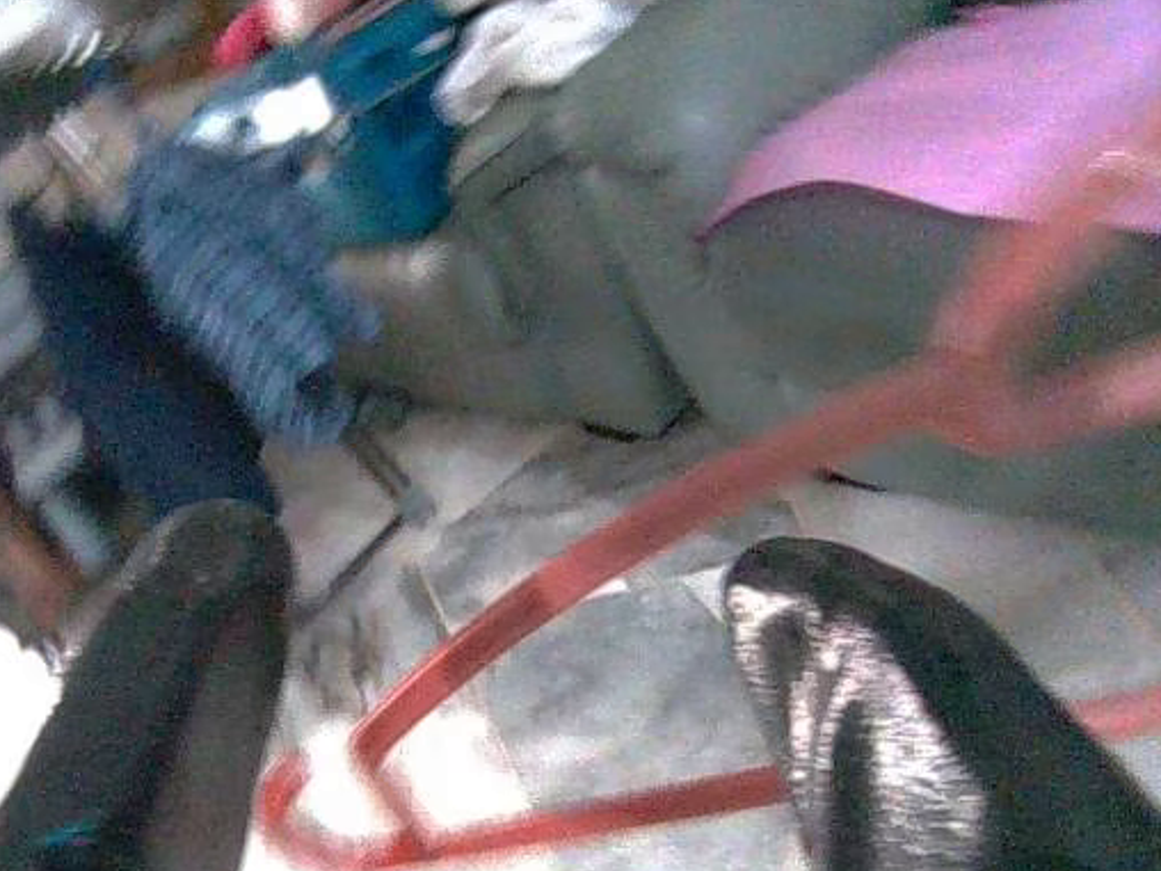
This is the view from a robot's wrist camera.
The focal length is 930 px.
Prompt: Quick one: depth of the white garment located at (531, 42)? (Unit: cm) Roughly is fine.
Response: 104 cm

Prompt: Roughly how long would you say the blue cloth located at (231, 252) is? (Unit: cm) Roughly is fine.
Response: 33 cm

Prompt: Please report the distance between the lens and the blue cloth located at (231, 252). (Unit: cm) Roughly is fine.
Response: 89 cm

